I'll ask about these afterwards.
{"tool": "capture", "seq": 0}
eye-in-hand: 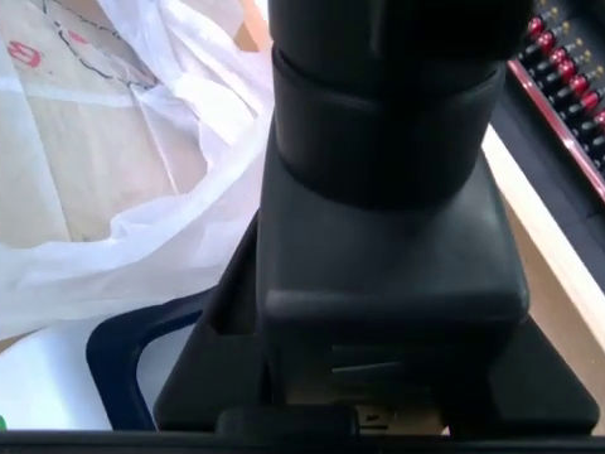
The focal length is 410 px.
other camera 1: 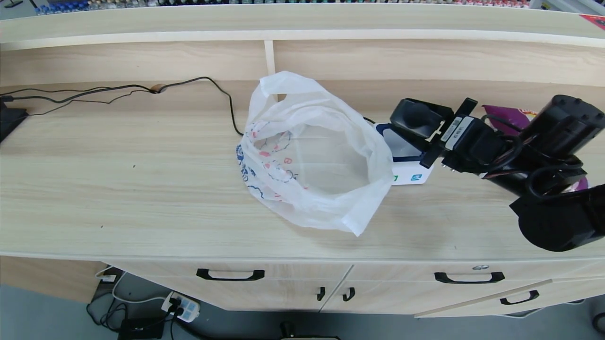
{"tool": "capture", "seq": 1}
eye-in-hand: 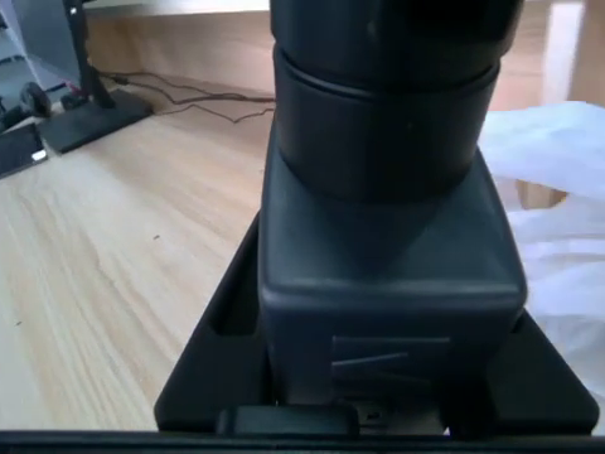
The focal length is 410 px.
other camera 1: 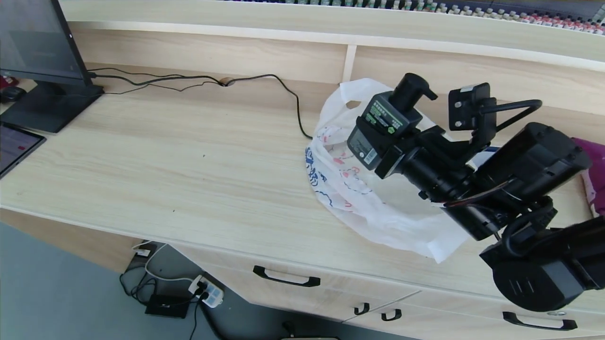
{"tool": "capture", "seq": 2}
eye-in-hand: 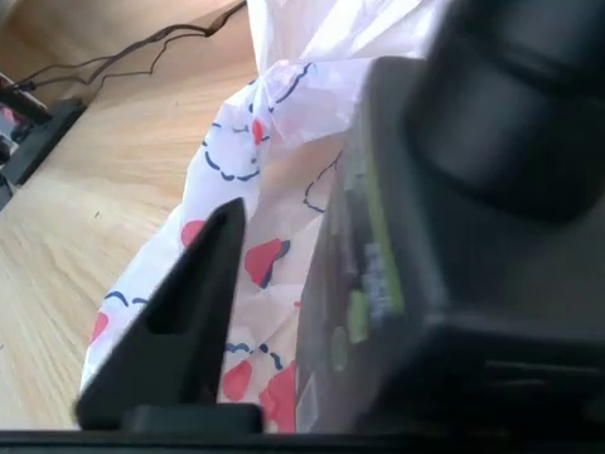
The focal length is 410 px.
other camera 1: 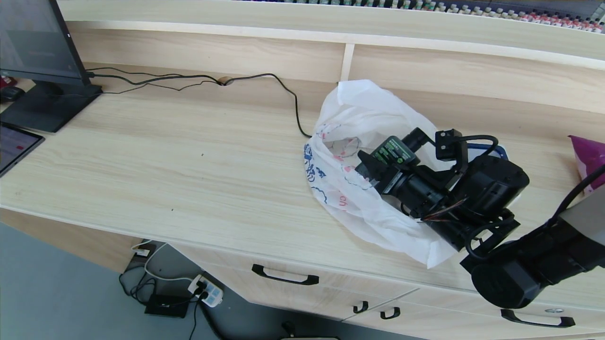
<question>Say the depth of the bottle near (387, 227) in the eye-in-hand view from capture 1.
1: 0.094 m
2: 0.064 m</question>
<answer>2</answer>
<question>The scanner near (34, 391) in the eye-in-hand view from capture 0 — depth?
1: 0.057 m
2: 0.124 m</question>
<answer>2</answer>
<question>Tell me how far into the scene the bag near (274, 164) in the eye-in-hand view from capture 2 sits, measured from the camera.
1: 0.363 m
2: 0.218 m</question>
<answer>2</answer>
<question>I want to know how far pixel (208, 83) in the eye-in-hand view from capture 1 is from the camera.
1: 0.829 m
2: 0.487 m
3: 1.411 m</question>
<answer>1</answer>
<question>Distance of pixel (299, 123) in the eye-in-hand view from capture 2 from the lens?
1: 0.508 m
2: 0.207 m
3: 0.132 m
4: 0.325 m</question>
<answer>2</answer>
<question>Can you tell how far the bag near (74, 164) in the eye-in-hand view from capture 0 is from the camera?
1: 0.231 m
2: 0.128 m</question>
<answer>1</answer>
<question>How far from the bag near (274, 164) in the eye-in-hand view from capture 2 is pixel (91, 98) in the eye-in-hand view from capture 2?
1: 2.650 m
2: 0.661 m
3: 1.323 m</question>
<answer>2</answer>
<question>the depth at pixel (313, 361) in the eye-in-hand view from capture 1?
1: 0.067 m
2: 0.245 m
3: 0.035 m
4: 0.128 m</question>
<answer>1</answer>
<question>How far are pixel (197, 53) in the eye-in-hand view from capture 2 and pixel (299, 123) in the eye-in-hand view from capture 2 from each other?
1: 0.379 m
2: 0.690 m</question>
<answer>1</answer>
